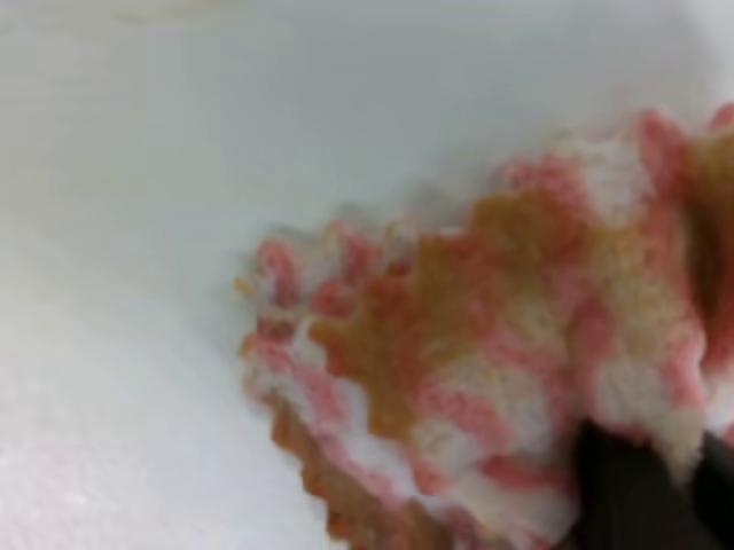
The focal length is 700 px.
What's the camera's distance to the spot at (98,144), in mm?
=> About 104 mm
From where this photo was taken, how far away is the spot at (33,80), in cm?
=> About 10.2 cm
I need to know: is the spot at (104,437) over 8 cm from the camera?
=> Yes
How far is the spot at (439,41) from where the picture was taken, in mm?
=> About 103 mm
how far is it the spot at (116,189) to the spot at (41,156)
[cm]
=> About 1.2 cm
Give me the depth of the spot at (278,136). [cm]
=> About 10.5 cm
